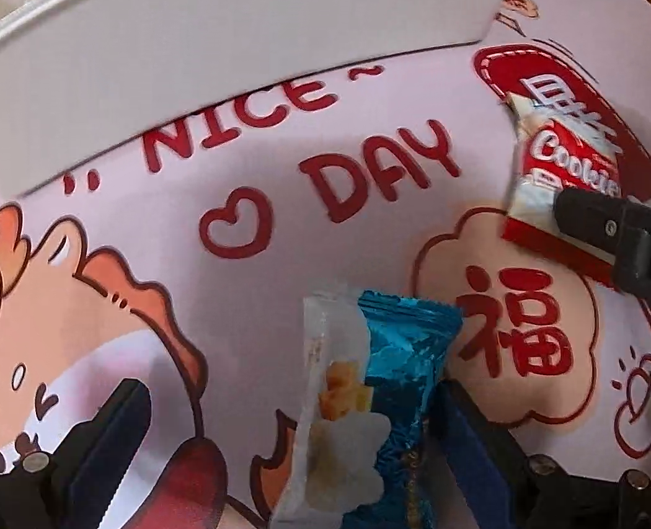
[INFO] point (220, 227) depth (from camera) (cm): 13.9
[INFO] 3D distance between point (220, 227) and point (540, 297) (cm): 12.6
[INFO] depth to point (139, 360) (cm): 11.9
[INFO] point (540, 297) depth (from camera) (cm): 13.1
